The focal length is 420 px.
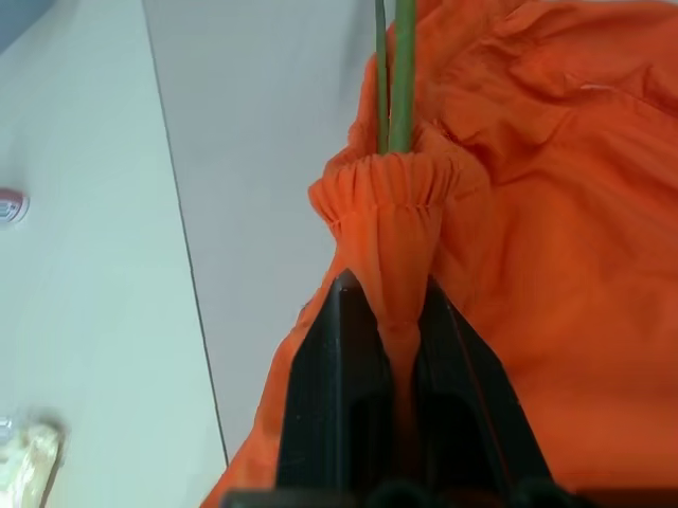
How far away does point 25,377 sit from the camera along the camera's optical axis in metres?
0.391

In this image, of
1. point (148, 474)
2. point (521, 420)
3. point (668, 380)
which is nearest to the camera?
point (521, 420)

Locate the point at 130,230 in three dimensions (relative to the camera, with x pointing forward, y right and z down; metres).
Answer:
(0.379, -0.187, -0.025)

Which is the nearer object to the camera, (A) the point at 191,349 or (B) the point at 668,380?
(B) the point at 668,380

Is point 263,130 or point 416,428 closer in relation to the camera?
point 416,428

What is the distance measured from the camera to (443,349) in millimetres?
66

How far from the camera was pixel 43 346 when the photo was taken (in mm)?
391

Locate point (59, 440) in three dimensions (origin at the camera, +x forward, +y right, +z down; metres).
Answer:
(0.345, -0.230, 0.153)

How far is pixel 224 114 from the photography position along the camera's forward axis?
1.191 feet

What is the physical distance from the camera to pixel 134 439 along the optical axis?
1.018 feet

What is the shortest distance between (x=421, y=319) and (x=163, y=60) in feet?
1.517

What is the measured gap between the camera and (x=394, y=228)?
0.228ft

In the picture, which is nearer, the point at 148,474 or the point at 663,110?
the point at 663,110

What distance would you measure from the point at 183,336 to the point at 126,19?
40.6 cm

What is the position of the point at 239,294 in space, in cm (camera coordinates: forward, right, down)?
(30.1, -6.9, 2.7)

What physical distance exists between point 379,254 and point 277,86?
1.021 ft

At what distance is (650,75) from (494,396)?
0.202m

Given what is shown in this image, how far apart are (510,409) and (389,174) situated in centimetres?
4.1

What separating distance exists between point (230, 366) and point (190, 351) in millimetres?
41

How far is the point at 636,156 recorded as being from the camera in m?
0.184

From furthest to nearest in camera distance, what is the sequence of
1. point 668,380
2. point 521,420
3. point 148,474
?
point 148,474, point 668,380, point 521,420

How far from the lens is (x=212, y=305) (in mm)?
310

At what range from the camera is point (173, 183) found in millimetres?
368
